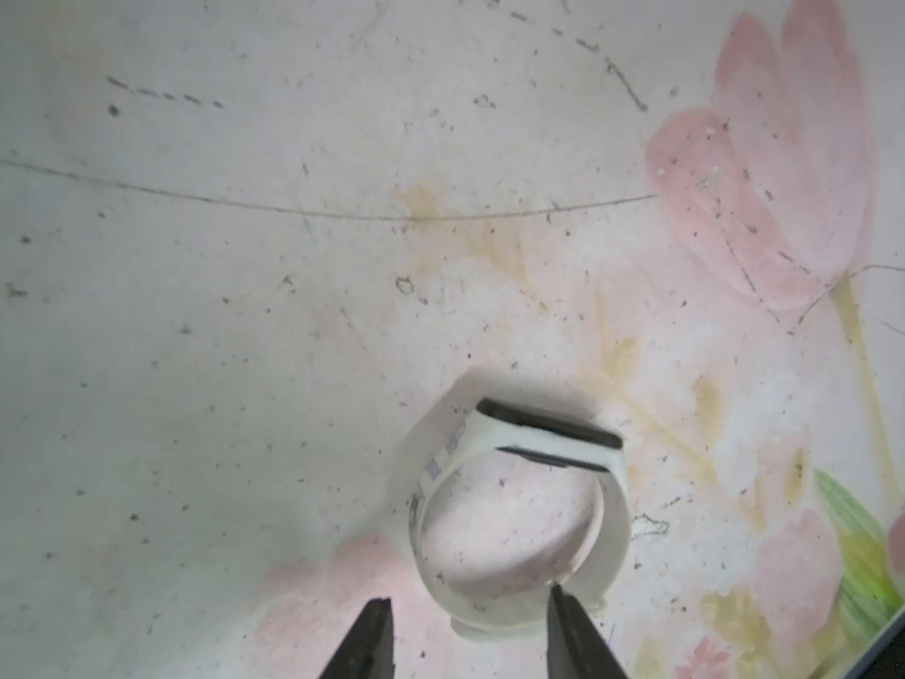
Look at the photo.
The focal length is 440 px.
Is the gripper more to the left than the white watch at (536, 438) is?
yes

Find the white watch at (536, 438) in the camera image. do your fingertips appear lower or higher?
lower

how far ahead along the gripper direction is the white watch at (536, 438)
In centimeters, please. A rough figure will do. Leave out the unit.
3

